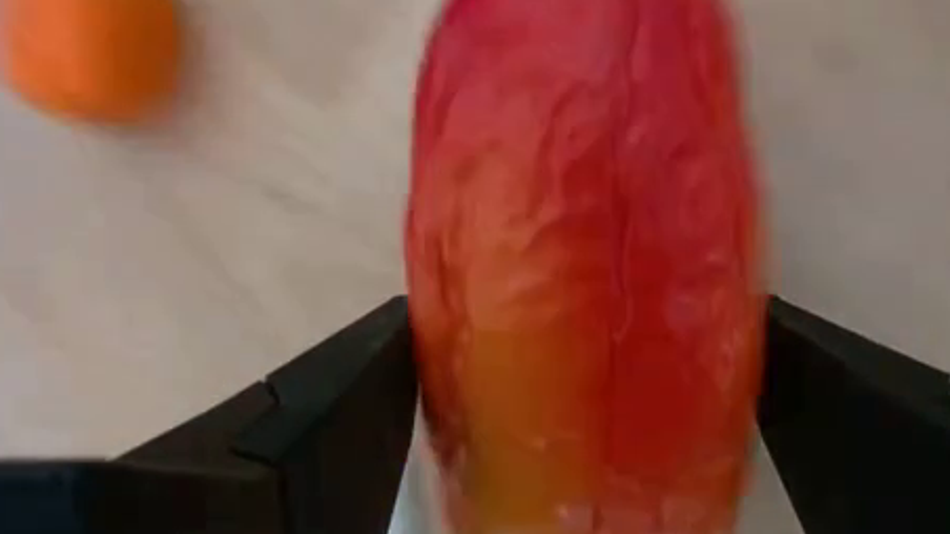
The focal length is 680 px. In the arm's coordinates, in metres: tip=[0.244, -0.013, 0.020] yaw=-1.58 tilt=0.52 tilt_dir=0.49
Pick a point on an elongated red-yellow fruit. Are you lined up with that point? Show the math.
Elongated red-yellow fruit: at (585, 234)
Going straight down, the gripper lands at: (577, 319)
Error right in the picture: about 0.006 m
Error up in the picture: about 0.012 m
Picture right, in the arm's axes = (cos(yaw), sin(yaw)) = (cos(-1.58), sin(-1.58)) = (-0.009, -1.000)
Picture up, in the arm's axes = (-sin(yaw), cos(yaw)) = (1.000, -0.009)
Move = error right * picture right + error up * picture up = 0.006 * (-0.009, -1.000) + 0.012 * (1.000, -0.009) = (0.012, -0.006) m
New position = tip + move = (0.244, -0.013) + (0.012, -0.006) = (0.256, -0.019) m
Distance to move = sqrt(0.012^2 + (-0.006)^2) = 0.013 m
Lined up (within 0.02 m)? 0.013 < 0.02, so yes
